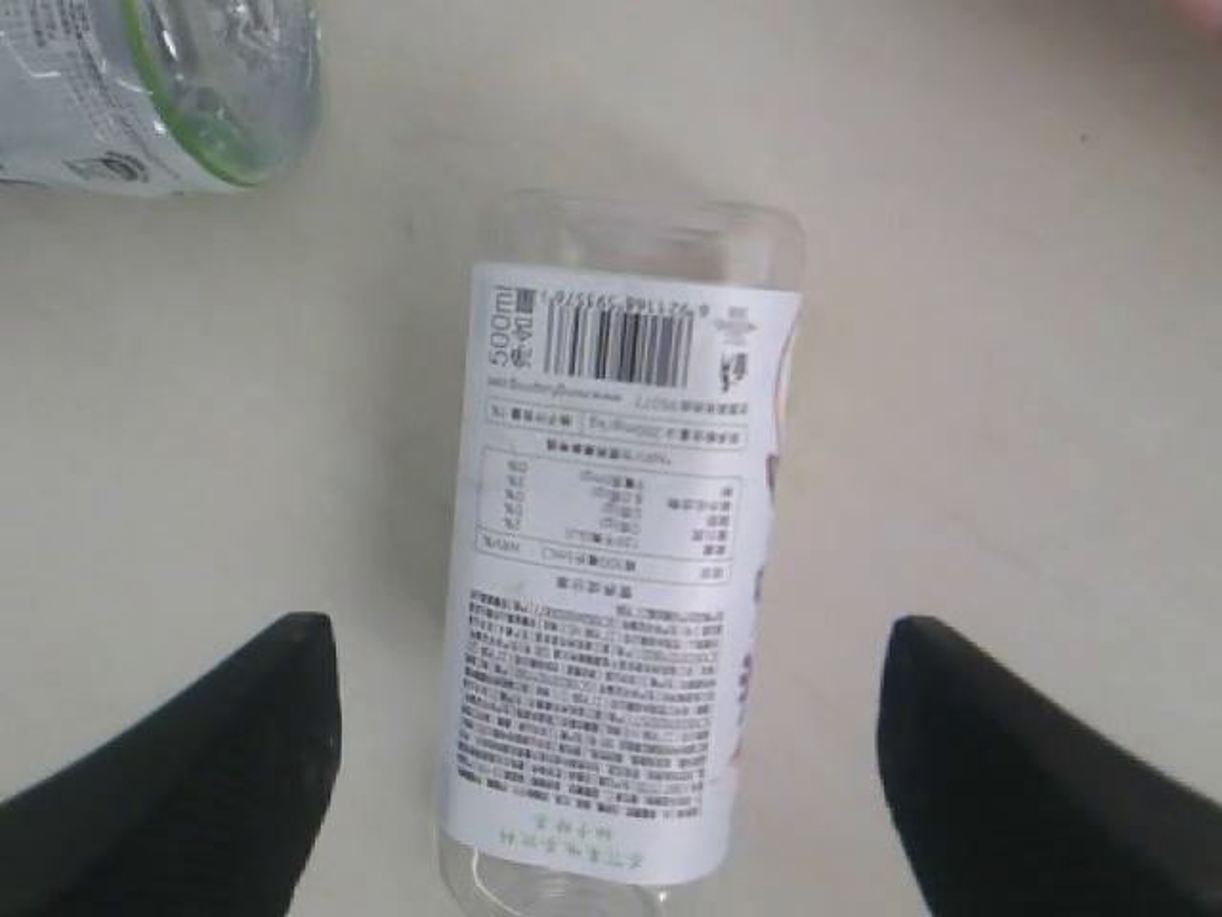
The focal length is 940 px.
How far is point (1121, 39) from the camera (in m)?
0.191
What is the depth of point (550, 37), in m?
0.214
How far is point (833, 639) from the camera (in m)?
0.220
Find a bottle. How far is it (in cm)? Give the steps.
Location: (634, 329)
Edges: (454, 549), (762, 573)
Size in the image = √((762 - 454)² + (573 - 549)²) = 309 px
Actual size ≈ 5.6 cm
Depth = focal length · actual size / size in the image = 940 · 5.6 / 309 = 17.0 cm
